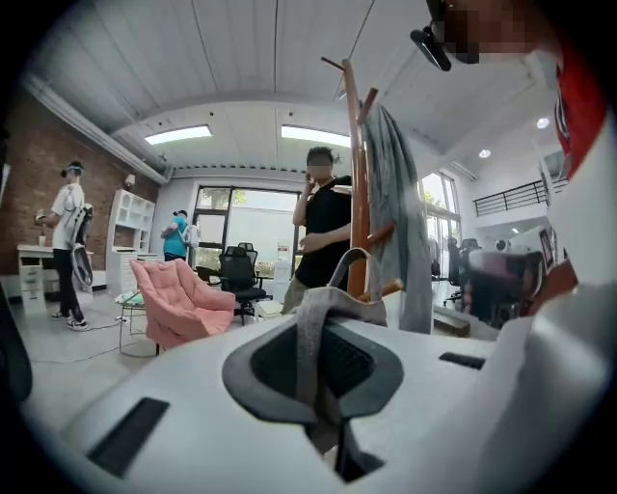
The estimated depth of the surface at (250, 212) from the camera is 3.34 metres.
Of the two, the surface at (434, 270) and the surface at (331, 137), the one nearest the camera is the surface at (331, 137).
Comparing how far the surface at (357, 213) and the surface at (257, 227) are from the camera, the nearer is the surface at (357, 213).
